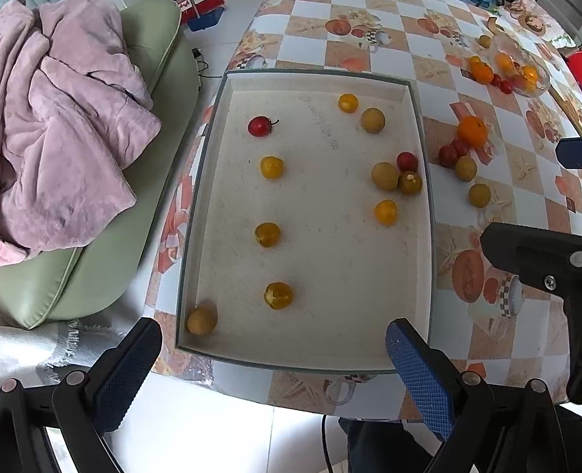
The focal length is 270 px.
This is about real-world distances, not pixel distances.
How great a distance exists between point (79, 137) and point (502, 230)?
549 millimetres

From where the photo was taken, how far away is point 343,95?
10.36 inches

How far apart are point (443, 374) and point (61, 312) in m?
0.703

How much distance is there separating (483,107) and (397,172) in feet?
0.698

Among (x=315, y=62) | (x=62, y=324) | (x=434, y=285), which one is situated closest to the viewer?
(x=434, y=285)

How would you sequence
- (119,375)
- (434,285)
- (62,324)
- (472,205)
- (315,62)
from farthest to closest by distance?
(62,324)
(315,62)
(472,205)
(434,285)
(119,375)

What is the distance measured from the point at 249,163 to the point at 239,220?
61 millimetres

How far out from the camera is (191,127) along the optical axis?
3.068ft

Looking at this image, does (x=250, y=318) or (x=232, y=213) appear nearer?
(x=250, y=318)

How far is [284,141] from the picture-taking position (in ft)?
0.889

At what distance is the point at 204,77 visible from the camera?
40.62 inches

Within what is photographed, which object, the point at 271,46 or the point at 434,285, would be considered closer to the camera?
the point at 434,285

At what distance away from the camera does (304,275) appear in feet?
0.779

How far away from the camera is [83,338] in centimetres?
49.4

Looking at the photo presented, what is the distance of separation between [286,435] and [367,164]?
0.797m

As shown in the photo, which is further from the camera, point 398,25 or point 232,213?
point 398,25

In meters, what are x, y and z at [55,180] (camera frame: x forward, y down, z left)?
(0.343, -0.104, 0.415)

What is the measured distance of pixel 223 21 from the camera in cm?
118.9

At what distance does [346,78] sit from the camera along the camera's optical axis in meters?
0.264

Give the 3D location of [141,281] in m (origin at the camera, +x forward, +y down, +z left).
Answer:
(0.785, 0.147, 0.483)

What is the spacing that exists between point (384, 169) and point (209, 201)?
170mm

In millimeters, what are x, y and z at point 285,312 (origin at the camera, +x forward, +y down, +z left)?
(231, 66, 4)

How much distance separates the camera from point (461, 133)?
256 millimetres
